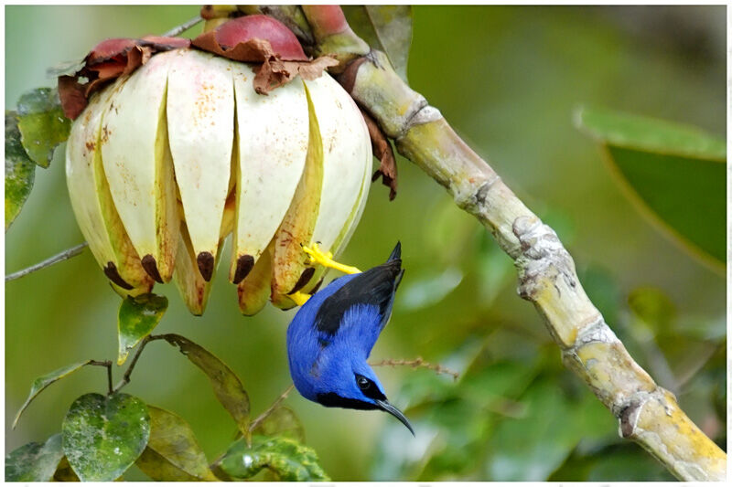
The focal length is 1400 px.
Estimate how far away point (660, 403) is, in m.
0.579
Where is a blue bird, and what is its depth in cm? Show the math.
Position in the image: (344, 336)
Edge pixels: (329, 406), (397, 243)
Size in the image = sqrt((397 - 329)**2 + (406 - 243)**2) = 177 px
Physical size ~ 8.4 cm
Distance from the camera = focal length * physical size / size in the image = 1400 * 8.4 / 177 = 66.4 cm
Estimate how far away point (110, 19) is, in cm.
92.3
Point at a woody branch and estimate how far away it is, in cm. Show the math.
Position in the image: (525, 247)
Edge pixels: (317, 5), (708, 477)
Size in the image = sqrt((708 - 317)**2 + (477 - 5)**2) = 613 px
Physical size ~ 26.0 cm
Distance from the camera = focal length * physical size / size in the image = 1400 * 26.0 / 613 = 59.4 cm
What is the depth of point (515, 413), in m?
0.796
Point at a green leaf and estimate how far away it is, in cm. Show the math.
Position in the image: (668, 174)
Edge pixels: (598, 109), (725, 259)
Size in the image = sqrt((725 - 598)**2 + (259 - 109)**2) = 197 px
Physical size ~ 10.2 cm
Distance from the camera = focal length * physical size / size in the image = 1400 * 10.2 / 197 = 72.5 cm
